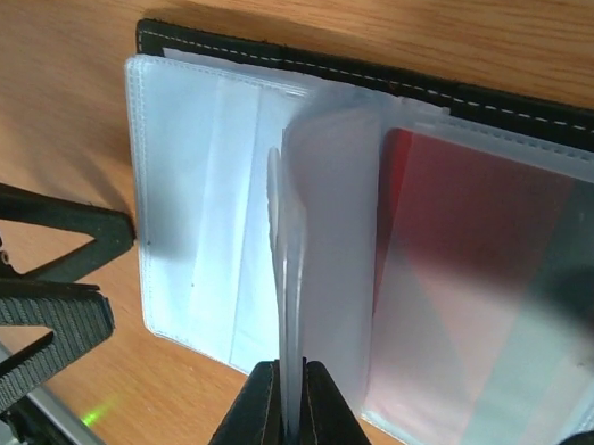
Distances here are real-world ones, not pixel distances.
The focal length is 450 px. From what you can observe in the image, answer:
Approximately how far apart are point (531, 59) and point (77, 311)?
12.6 cm

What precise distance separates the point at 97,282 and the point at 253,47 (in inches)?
6.49

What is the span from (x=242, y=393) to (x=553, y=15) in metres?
0.08

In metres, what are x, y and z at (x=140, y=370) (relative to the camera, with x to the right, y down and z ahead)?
(-0.085, 0.080, 0.238)

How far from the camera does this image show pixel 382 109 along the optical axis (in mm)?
96

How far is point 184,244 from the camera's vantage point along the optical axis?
0.449ft

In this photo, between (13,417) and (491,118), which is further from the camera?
(13,417)

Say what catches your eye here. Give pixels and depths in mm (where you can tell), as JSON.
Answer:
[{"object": "clear sleeve leaf", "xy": [293, 263]}, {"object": "red credit card", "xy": [472, 297], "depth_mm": 99}]

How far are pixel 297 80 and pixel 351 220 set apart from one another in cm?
3.9

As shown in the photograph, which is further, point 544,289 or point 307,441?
point 544,289

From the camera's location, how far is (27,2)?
0.17 m

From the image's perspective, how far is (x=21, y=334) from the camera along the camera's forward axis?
353 mm

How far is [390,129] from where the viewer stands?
96 millimetres

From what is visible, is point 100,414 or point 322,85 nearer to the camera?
point 322,85

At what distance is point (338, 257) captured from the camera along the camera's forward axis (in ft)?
0.30

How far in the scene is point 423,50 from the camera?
0.09 m

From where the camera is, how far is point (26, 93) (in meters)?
0.20

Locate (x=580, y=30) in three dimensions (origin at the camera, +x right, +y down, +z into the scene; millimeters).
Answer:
(48, -33, 77)
